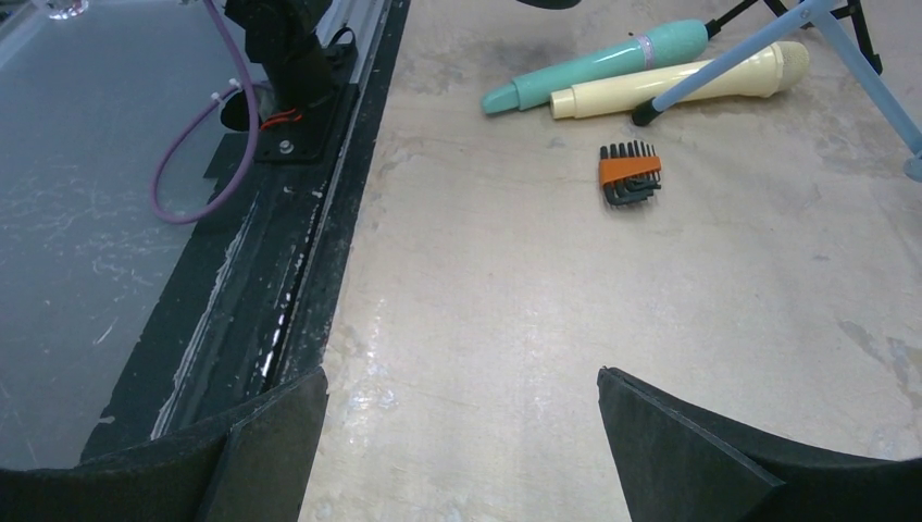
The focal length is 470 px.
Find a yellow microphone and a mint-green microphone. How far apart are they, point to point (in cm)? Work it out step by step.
Yellow microphone: pixel (767, 75), depth ≈ 42.7 cm
Mint-green microphone: pixel (670, 46), depth ≈ 46.2 cm
Offset across the image ≈ 8.6 cm
Depth offset = 46.2 - 42.7 = 3.5 cm
Total distance = √(offset across the image² + depth offset²) = √(8.6² + 3.5²) = 9.3 cm
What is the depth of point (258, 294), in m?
0.381
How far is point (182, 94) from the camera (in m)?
0.550
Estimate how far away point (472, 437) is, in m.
0.304
